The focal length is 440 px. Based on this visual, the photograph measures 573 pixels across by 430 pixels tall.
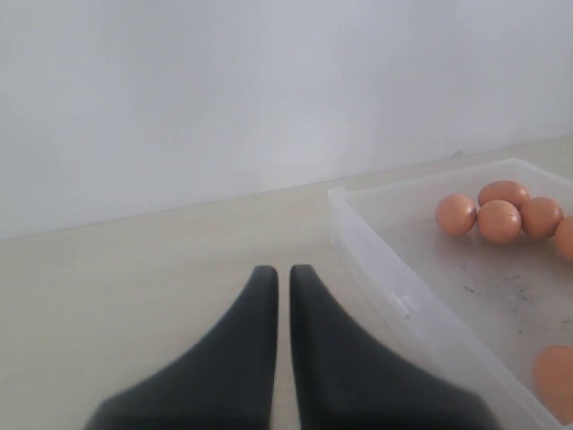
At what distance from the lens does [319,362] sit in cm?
7.2

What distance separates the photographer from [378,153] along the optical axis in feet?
2.258

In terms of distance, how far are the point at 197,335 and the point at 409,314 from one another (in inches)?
7.65

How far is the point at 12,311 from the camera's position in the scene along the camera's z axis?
0.486 m

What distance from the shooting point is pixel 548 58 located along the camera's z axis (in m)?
0.673

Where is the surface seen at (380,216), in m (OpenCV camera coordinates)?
(0.113, 0.025, 0.516)

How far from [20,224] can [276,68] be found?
1.370ft

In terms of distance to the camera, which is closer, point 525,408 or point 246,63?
point 525,408

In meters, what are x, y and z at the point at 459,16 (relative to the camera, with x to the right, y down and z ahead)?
(0.241, -0.246, 0.614)

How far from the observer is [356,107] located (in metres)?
0.645

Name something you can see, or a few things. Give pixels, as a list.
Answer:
- clear box (394, 286)

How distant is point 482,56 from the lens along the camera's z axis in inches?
25.57

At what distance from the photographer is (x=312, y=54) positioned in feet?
1.952

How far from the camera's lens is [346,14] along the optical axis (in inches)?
22.84

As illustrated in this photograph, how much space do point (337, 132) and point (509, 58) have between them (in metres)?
0.278

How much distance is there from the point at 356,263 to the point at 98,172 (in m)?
0.378

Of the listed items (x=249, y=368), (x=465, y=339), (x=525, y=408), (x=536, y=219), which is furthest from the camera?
(x=536, y=219)

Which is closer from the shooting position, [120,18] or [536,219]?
[536,219]
